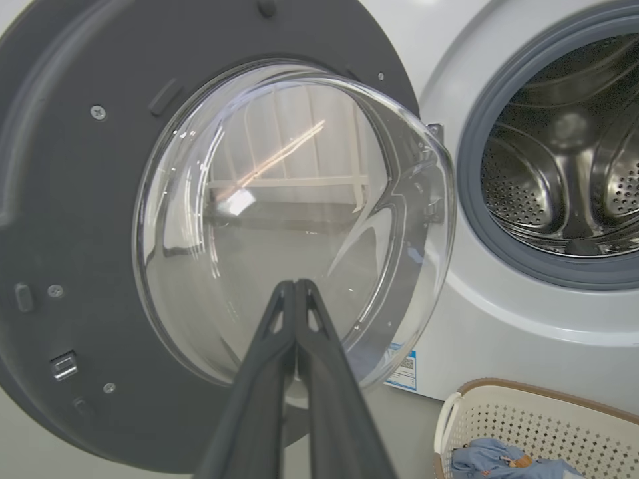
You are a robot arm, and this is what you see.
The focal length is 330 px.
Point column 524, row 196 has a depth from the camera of 28 inches.
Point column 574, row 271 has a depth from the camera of 17 inches.
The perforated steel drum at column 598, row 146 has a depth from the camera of 24 inches.
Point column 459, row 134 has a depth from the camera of 17 inches.
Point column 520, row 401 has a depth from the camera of 20 inches.
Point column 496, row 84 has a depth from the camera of 15 inches.
